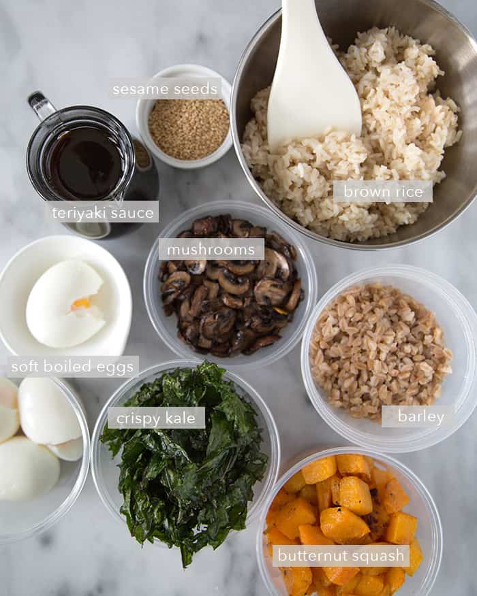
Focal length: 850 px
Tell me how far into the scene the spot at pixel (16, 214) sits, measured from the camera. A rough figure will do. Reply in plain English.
0.56 m or so.
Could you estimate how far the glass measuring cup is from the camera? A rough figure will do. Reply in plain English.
0.49 m, roughly.
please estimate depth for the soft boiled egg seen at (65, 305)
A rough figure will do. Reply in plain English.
Approximately 0.51 m.
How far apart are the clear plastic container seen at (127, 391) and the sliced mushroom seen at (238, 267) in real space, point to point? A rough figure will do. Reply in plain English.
It's about 0.11 m.
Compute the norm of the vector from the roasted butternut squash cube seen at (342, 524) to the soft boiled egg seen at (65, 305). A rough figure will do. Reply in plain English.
My estimate is 0.21 m.
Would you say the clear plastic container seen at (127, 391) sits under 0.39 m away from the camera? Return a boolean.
False
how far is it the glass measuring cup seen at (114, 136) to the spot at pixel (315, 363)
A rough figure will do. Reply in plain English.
I'd say 0.18 m.
